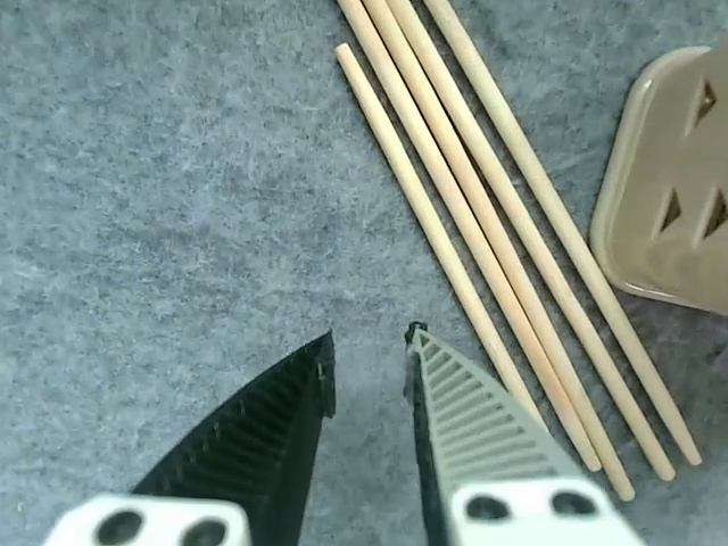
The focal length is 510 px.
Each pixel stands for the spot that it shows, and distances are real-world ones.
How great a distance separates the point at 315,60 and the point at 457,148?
1.88 inches

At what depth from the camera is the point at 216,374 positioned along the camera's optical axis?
6.26 inches

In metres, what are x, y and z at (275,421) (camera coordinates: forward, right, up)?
(0.099, -0.017, -0.029)

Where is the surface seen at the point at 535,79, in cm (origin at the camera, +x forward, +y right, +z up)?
(15.0, 5.0, 5.6)

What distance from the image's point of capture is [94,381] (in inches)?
6.21

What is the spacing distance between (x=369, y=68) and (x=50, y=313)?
4.67 inches

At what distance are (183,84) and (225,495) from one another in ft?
0.37

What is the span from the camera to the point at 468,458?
0.268 ft

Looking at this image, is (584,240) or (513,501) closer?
(513,501)

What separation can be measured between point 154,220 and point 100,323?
36 millimetres

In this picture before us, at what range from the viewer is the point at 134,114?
0.15 m

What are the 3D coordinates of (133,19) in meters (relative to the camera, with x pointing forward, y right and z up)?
(0.143, -0.064, 0.070)

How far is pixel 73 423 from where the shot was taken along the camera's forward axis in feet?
0.52

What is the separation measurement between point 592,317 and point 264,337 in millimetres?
102

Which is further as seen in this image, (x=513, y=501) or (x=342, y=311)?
(x=342, y=311)

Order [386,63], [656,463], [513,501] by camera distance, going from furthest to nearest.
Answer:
[656,463]
[386,63]
[513,501]

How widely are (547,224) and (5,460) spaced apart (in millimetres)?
184

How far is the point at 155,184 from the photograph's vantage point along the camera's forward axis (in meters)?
0.15

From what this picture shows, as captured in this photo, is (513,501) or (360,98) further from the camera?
(360,98)

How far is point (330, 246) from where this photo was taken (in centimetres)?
15.4

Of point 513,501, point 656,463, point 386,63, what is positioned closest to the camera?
point 513,501

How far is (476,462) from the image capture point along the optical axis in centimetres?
8.1

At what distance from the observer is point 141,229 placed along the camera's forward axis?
15.1 cm
